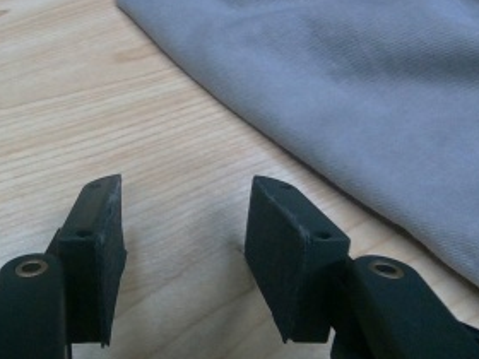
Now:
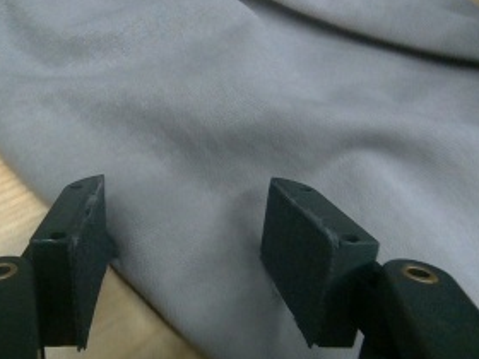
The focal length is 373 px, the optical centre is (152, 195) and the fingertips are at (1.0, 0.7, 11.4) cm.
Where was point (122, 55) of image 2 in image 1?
[301, 0]
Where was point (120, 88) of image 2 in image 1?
[310, 17]
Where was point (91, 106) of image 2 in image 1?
[280, 32]
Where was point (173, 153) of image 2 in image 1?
[350, 78]
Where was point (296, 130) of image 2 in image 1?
out of view
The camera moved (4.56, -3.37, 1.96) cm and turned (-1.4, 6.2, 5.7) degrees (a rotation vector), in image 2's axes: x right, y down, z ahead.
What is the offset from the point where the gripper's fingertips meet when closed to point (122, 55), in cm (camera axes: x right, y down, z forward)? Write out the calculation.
Match in image 1: (301, 0)
Lens distortion: small
Without the rotation = (301, 0) rotated by (1.4, -6.2, -5.7) degrees = (238, -17)
Shift in x = 238 - 122 = 116 px
Pixels from centre = 238 - 152 = 86 px
Depth = (focal length × move right - pixels from centre × move ahead) / shift = (373 × 4.56 - 86 × 1.96) / 116 = (1700.88 - 168.56) / 116 = 1532.32 / 116 = 13.2 cm
Right of the camera = (x - centre x) × depth / focal length = (122 - 152) × 13.2 / 373 = -1.1 cm
Down from the camera = (y - centre y) × depth / focal length = (55 - 195) × 13.2 / 373 = -5.0 cm
Offset = (right, down, depth) - fingertips = (-1.1, -5.0, 13.2) - (1.0, 0.7, 11.4) = (-2.1, -5.7, 1.8) cm
Is that point where the fingertips would close? no
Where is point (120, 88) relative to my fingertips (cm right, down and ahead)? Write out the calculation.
Match in image 1: (310, 17)
Lens distortion: small
Without the rotation = (310, 17) rotated by (1.4, -6.2, -5.7) degrees = (248, 0)
Shift in x = 248 - 120 = 128 px
Pixels from centre = 248 - 152 = 96 px
Depth = (focal length × move right - pixels from centre × move ahead) / shift = (373 × 4.56 - 96 × 1.96) / 128 = (1700.88 - 188.16) / 128 = 1512.72 / 128 = 11.8 cm
Right of the camera = (x - centre x) × depth / focal length = (120 - 152) × 11.8 / 373 = -1.0 cm
Down from the camera = (y - centre y) × depth / focal length = (88 - 195) × 11.8 / 373 = -3.4 cm
Offset = (right, down, depth) - fingertips = (-1.0, -3.4, 11.8) - (1.0, 0.7, 11.4) = (-2.0, -4.1, 0.4) cm
Is that point where the fingertips would close? no
